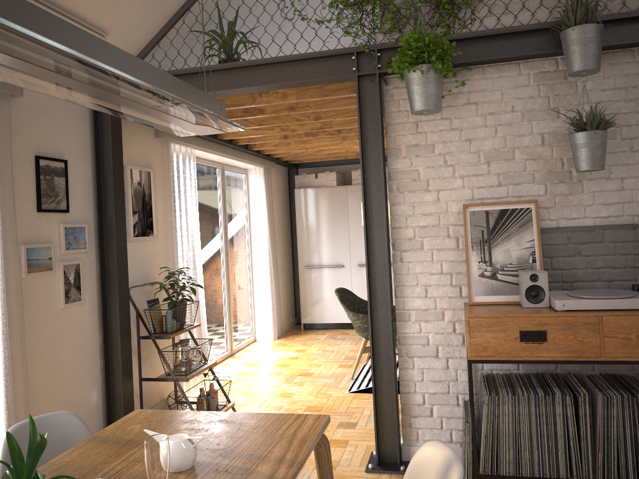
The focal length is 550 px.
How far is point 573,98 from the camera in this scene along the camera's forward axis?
313 cm

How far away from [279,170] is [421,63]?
16.4ft

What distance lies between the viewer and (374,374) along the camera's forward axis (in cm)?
334

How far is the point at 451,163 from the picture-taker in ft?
10.8

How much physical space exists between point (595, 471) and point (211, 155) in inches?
173

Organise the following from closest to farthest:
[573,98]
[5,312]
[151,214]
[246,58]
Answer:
[5,312], [573,98], [151,214], [246,58]

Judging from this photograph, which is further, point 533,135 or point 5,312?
point 533,135

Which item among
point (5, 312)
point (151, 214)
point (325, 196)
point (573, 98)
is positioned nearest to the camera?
point (5, 312)

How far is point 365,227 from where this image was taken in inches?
130

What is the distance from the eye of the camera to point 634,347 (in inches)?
104

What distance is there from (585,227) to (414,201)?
964 mm

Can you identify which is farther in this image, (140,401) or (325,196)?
(325,196)

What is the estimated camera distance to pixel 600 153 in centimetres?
288

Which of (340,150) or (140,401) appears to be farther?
(340,150)

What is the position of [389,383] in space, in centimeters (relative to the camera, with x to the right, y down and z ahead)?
(42, 101, 332)

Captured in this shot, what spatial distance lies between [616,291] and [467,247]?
0.78 m

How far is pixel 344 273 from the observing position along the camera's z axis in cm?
766

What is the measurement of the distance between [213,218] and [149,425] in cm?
428

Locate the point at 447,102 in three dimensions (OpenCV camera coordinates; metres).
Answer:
(0.76, -0.68, 3.29)

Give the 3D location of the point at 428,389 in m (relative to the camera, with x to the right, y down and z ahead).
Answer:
(0.65, 1.04, 3.31)

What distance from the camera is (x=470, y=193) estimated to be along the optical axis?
3.26 m

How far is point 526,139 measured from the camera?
3.19 metres

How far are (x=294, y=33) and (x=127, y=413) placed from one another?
3.48 metres
